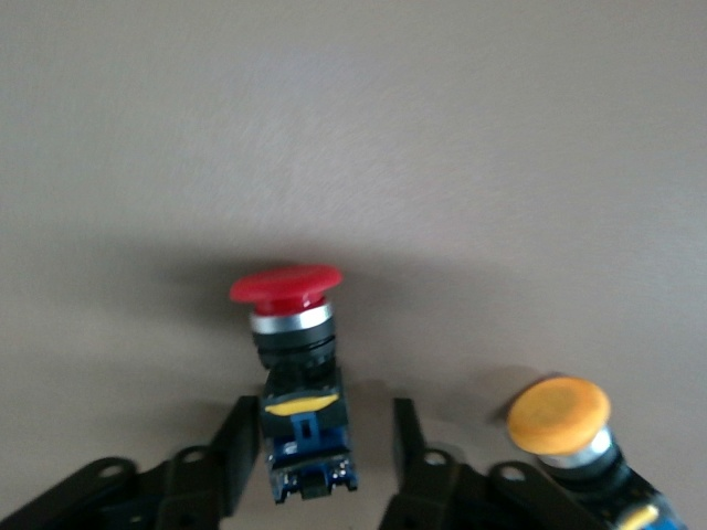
The point at (x=546, y=60) is how far from the camera (inches)? Tell me briefly.

The point at (x=546, y=60) appears at a camera distance of 6.6 in.

So how far away from us is the point at (x=405, y=99) in this picture (inches)? Tell me briefly.

The distance from the camera to the point at (x=405, y=99) is 6.5 in.

Can you measure the point at (x=405, y=99) to the point at (x=546, y=60) (inches)? Tell me briefly.

From the point at (x=405, y=99) to the point at (x=546, y=60) it is 2.3 in.

